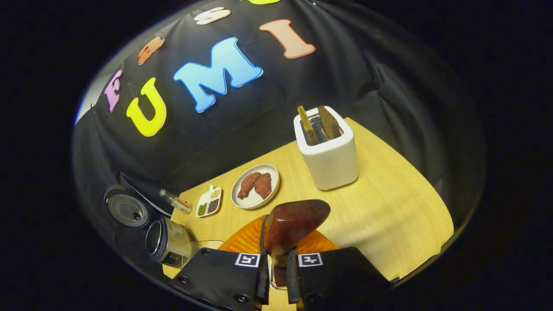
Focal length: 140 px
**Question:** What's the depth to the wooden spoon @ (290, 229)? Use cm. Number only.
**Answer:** 6.5

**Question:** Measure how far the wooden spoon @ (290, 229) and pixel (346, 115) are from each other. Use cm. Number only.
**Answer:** 70.0

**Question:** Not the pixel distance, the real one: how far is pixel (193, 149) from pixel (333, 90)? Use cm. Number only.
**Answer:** 77.5

